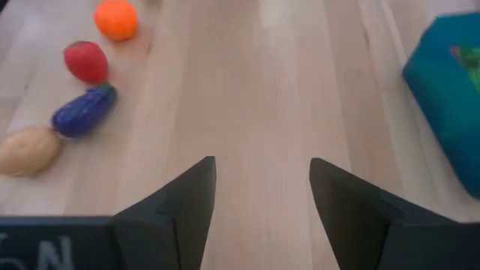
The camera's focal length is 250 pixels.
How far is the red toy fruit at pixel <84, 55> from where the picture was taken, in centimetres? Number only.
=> 26.6
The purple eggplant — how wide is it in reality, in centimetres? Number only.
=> 3.4
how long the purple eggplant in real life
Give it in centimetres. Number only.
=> 7.0
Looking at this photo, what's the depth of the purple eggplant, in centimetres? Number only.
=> 24.5
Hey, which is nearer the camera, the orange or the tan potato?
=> tan potato
